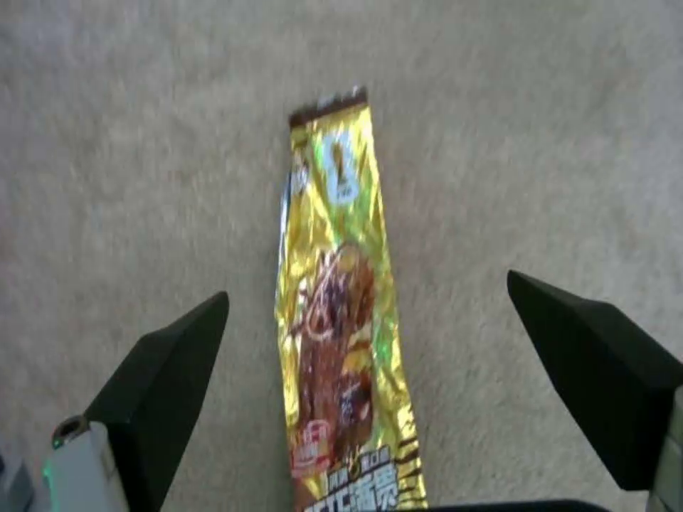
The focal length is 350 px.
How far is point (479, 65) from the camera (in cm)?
25.7
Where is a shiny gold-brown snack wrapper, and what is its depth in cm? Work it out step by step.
Position in the image: (352, 432)
Opposite edges: (275, 314), (394, 297)
Size in pixels = sqrt((394 - 275)^2 + (314 - 297)^2) = 120 px
True size: about 6.9 cm
Distance from the camera = focal length * true size / size in pixels = 350 * 6.9 / 120 = 20.1 cm
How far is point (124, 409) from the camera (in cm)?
7.3
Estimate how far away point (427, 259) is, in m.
0.224
